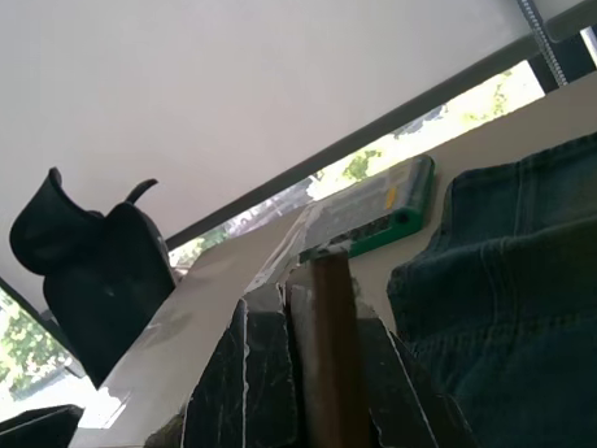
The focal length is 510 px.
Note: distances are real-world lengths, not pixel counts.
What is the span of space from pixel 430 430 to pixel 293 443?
0.056 feet

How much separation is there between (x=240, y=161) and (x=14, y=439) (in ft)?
2.458

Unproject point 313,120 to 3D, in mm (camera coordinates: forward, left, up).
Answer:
(875, -25, 174)

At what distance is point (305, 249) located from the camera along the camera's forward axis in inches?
22.68

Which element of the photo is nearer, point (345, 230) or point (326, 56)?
point (345, 230)

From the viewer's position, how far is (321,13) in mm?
792

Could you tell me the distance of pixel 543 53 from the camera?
691 mm

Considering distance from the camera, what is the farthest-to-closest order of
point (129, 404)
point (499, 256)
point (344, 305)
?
point (129, 404) → point (499, 256) → point (344, 305)

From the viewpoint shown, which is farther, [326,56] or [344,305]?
[326,56]

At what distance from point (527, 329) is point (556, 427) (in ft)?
0.245

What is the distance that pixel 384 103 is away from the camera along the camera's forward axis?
0.819m

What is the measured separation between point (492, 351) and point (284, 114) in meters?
0.657

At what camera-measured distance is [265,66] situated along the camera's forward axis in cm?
86.5

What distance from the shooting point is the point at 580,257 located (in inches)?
12.51

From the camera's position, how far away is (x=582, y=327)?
0.279 metres

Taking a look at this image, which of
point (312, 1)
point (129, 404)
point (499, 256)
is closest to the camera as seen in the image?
point (499, 256)

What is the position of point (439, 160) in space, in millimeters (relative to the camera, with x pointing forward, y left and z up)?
(590, -159, 71)

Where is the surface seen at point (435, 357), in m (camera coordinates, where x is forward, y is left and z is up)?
(0.330, -0.088, -0.087)

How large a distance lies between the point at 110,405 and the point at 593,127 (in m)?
0.601

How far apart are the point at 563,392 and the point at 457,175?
27.6 centimetres

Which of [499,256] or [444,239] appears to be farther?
[444,239]

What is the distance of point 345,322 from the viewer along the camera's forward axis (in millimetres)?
64

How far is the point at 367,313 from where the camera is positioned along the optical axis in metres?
0.080
